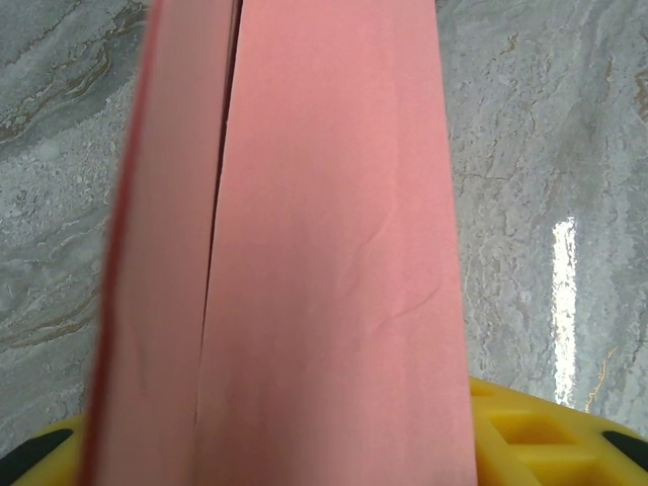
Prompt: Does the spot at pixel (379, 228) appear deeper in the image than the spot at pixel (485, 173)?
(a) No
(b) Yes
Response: a

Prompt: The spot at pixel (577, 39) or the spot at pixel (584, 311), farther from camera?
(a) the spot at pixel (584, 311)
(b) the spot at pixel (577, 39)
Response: b

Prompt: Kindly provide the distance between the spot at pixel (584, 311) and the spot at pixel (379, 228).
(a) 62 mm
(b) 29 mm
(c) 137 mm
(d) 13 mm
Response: c

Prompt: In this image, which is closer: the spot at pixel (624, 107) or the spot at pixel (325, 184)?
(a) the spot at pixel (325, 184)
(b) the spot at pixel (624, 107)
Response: a

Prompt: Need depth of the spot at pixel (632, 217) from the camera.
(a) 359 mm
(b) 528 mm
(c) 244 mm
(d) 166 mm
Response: d

